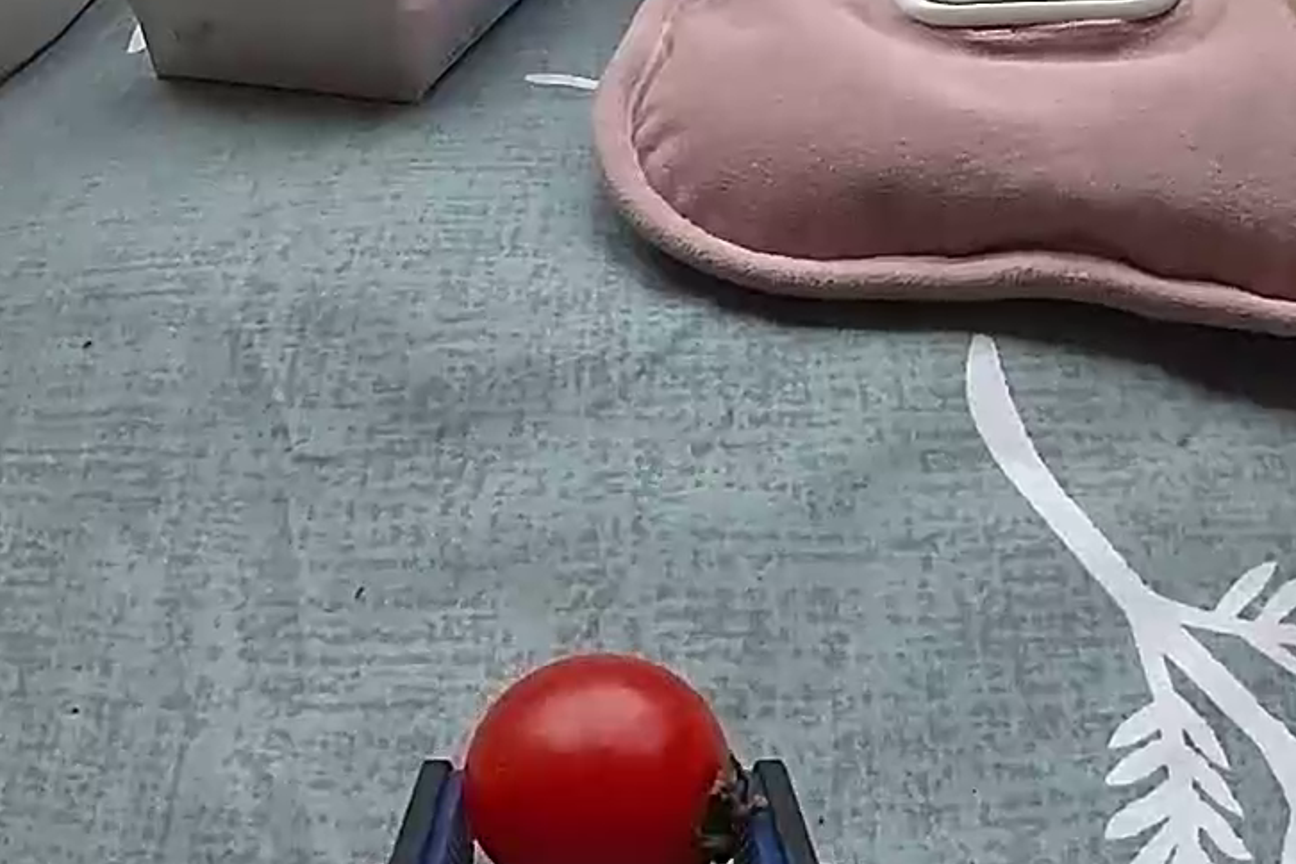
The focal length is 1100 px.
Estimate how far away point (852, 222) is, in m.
0.18
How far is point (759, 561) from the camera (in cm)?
15.4
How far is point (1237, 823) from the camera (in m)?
0.12
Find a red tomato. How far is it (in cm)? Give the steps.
Pixel: (597, 779)
Endpoints: (463, 788), (729, 788)
Size in the image = 729 - 463 = 266 px
Real size ≈ 2.9 cm
Depth = focal length · real size / size in the image = 1100 · 2.9 / 266 = 12.0 cm
